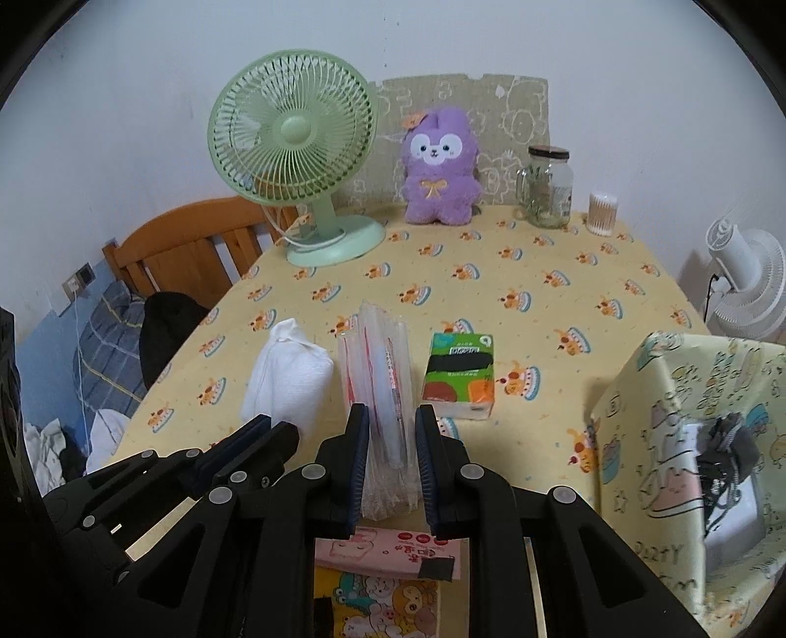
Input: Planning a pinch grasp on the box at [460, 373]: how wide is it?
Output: 5.2 centimetres
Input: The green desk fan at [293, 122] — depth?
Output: 26.7 centimetres
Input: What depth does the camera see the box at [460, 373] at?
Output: 22.4 centimetres
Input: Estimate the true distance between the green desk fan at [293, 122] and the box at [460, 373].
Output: 31.8 centimetres
